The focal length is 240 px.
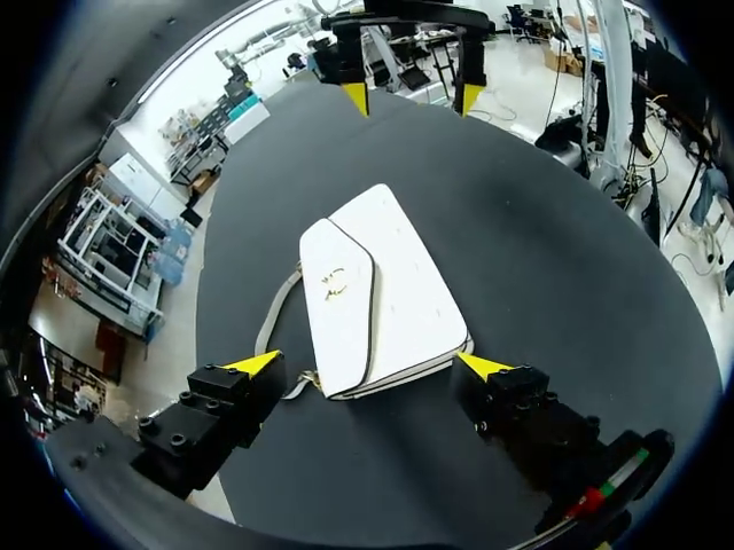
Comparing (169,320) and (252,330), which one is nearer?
(252,330)

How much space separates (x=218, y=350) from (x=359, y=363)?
30.4 cm

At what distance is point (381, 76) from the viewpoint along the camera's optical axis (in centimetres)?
169.5

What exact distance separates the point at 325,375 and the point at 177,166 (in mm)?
6061

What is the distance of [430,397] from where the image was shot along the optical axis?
0.20m

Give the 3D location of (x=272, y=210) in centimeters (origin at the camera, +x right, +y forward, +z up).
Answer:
(-20.1, 48.0, 13.4)

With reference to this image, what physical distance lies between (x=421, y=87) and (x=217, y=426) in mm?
2324

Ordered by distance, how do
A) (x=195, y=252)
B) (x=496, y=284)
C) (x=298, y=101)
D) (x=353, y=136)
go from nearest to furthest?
(x=496, y=284), (x=353, y=136), (x=298, y=101), (x=195, y=252)

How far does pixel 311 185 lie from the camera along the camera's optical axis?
1.510 feet

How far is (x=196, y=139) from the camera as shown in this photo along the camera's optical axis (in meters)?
3.60

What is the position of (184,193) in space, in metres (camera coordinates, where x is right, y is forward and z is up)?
(-4.023, 4.023, 1.761)

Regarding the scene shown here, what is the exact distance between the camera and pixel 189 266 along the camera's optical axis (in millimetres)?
2603

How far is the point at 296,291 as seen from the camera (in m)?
0.33

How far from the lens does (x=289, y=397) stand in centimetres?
25.0

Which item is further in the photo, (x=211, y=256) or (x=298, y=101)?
(x=298, y=101)

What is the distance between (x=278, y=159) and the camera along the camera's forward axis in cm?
63.3

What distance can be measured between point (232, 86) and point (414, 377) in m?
5.54

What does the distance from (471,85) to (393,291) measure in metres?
0.20

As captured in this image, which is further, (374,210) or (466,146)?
(466,146)

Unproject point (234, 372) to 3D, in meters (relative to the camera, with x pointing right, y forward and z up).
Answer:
(-0.049, 0.074, -0.037)

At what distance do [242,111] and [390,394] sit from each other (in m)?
2.38

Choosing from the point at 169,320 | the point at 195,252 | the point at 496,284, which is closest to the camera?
the point at 496,284

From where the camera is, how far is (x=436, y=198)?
307mm
